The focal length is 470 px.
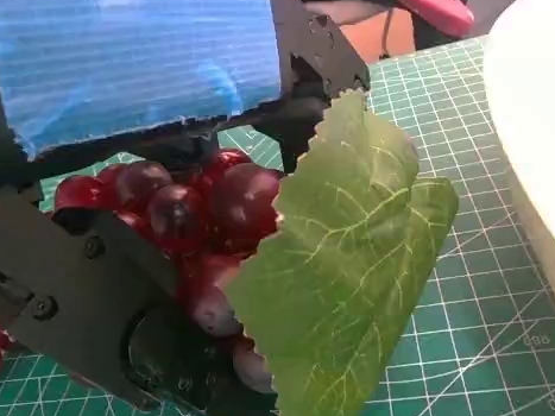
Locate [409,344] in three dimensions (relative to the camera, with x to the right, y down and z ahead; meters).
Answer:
(0.049, 0.051, 0.173)

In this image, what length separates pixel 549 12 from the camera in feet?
0.537

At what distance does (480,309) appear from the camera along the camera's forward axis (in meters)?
0.177

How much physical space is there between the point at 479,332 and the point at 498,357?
0.46 inches

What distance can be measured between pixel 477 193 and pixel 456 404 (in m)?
0.108

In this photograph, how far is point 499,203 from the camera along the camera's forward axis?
0.707 ft

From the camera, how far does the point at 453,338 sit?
0.560ft

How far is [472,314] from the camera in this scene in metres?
0.176

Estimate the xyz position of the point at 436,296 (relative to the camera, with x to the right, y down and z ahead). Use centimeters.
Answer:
(6.4, 3.6, 18.6)

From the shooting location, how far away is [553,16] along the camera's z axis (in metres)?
0.165

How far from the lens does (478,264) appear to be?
19.3 centimetres

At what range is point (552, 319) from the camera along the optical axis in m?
0.165

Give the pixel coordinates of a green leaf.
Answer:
(349, 271)

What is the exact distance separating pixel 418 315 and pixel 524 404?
0.047m
